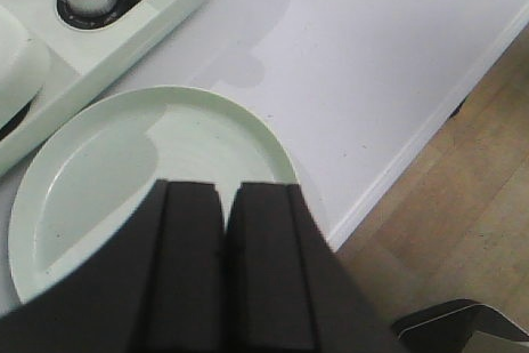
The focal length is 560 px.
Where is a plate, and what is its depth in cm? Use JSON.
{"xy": [92, 173], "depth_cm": 38.1}
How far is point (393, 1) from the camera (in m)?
0.453
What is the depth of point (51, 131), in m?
0.372
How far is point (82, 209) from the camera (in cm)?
37.0
